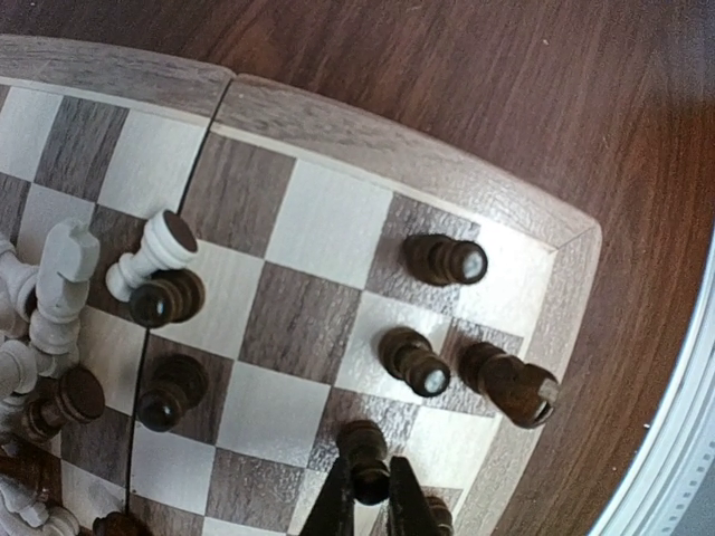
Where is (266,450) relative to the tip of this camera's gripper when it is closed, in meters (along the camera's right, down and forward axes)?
(-0.033, 0.001, 0.015)

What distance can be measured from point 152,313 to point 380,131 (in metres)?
0.080

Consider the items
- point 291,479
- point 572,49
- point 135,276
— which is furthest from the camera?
point 572,49

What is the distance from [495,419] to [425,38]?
15.1 cm

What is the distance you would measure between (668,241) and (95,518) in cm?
29.4

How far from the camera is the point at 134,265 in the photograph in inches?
3.42

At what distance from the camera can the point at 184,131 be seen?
96 mm

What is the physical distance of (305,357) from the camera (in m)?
0.108

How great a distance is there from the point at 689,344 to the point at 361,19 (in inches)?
10.20

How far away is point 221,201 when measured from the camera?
100 millimetres

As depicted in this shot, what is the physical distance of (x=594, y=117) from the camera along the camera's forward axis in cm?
15.1

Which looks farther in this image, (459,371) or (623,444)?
(623,444)

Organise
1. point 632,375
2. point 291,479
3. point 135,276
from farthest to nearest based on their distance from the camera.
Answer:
1. point 632,375
2. point 291,479
3. point 135,276

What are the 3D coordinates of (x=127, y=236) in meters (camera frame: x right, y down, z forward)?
(-0.071, -0.013, 0.095)

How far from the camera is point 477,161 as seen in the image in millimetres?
114

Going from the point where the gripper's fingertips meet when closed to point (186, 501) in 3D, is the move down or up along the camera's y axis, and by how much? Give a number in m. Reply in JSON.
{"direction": "down", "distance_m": 0.023}

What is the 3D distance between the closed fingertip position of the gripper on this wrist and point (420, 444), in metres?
0.030

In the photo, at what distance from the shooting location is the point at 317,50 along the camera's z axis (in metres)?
0.126

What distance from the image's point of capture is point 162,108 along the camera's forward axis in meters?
0.094

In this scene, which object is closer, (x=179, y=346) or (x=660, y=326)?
(x=179, y=346)

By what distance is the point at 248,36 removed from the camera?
0.120 metres

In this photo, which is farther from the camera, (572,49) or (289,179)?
(572,49)

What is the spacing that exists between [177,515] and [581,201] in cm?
20.9

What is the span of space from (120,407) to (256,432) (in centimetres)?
4.6

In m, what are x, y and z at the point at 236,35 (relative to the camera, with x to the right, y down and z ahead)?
(-0.051, -0.095, 0.119)

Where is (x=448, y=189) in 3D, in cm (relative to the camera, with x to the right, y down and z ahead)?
(2.5, -2.8, 11.3)

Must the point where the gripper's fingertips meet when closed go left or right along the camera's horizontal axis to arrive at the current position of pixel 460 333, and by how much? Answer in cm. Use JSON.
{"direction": "right", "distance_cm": 2.9}
